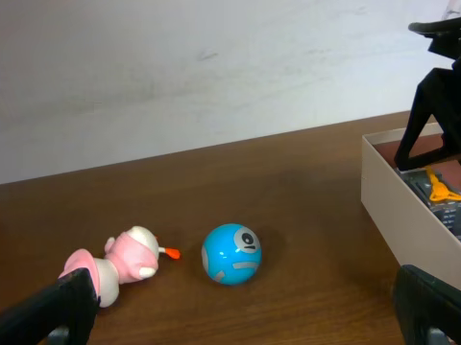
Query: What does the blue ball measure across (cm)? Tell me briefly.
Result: 5.7 cm or so.
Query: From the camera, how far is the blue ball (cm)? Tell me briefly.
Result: Depth: 28.6 cm.
